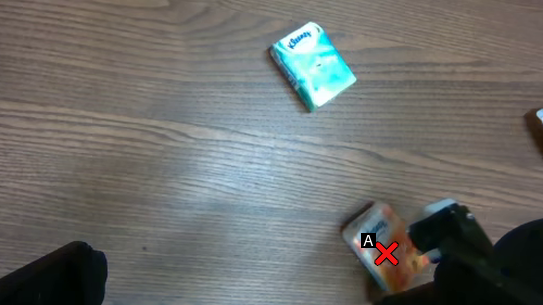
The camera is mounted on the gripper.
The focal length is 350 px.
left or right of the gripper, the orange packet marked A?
right
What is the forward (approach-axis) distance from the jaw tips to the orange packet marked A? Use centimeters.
18
